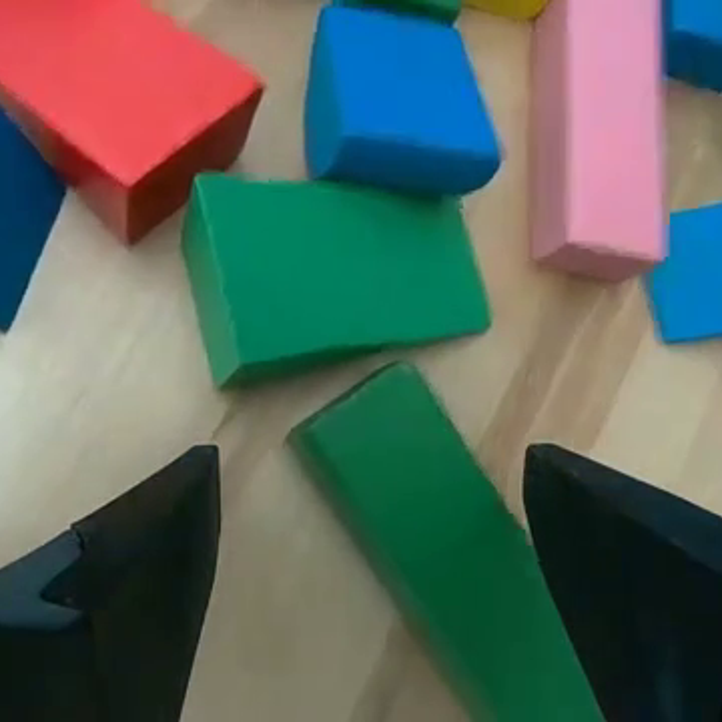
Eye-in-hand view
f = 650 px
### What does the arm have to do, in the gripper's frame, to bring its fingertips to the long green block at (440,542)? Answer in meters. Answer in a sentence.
The arm brings its fingertips to the long green block at (440,542) by translating the gripper 0.012 metres right, 0.009 metres down and 0.005 metres back.

